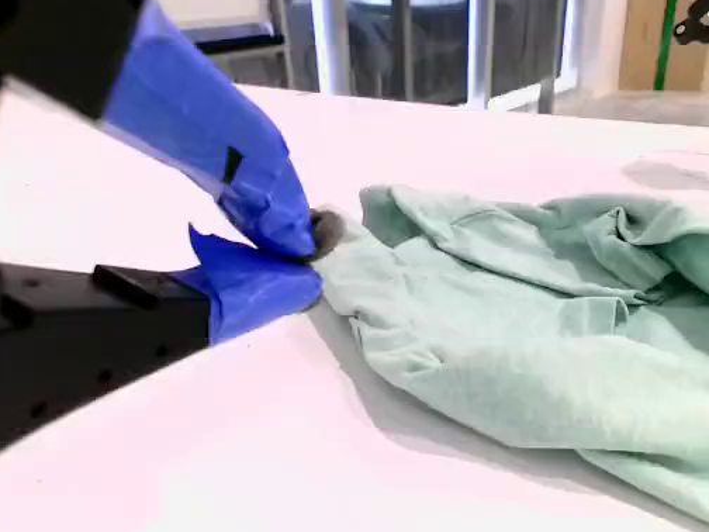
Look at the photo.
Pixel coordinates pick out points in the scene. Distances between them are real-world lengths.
**Question:** Distance between pixel column 135, row 221 and pixel column 388, row 14 please
Use a full sentence.
**Answer:** In the real scene, pixel column 135, row 221 and pixel column 388, row 14 are separated by 89.5 inches, point to point.

**Question:** Depth to pixel column 377, row 214, please. Use a full sentence.
**Answer:** The z-distance from the camera to pixel column 377, row 214 is 12.0 inches.

**Question:** In this picture, how far from the camera is pixel column 614, row 235? Use a full sentence.
**Answer:** From the viewpoint of this photo, pixel column 614, row 235 is 9.3 inches away.

**Question:** Tell me: pixel column 135, row 221 or pixel column 429, row 9, which is nearer the camera? Use a full sentence.
**Answer:** Comparing pixel column 135, row 221 and pixel column 429, row 9, the smaller distance from the camera belongs to pixel column 135, row 221.

